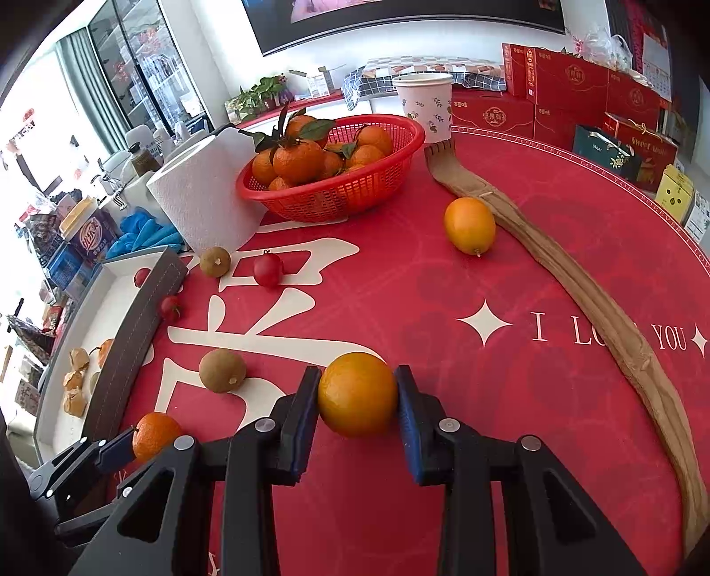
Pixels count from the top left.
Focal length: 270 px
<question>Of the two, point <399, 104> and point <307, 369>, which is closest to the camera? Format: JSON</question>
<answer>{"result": "point <307, 369>"}</answer>
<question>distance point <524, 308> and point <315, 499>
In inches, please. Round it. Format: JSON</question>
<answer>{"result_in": 6}</answer>
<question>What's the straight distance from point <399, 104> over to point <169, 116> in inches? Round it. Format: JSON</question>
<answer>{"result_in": 69}</answer>
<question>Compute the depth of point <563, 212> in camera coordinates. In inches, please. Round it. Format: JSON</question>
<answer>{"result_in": 7}</answer>
